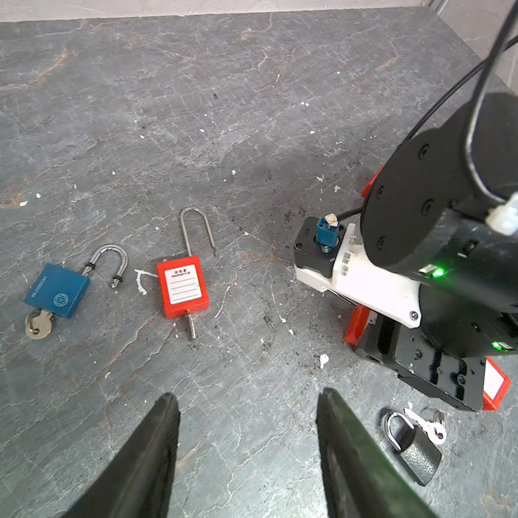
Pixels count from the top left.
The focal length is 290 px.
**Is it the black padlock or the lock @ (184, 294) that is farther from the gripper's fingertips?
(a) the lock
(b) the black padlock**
b

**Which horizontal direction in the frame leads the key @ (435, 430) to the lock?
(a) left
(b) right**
a

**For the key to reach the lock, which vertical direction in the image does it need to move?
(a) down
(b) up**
b

